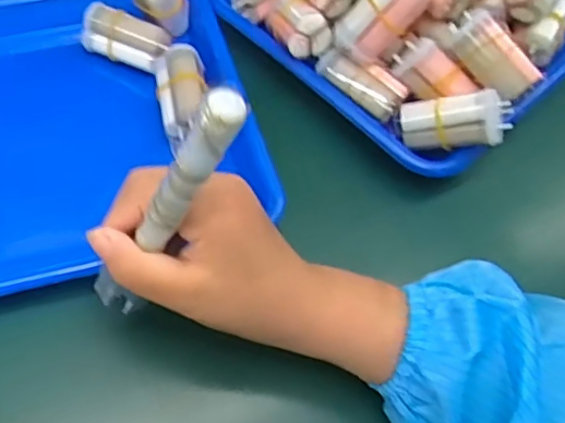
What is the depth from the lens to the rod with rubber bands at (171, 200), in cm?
28.8
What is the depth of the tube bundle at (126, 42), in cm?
47.7
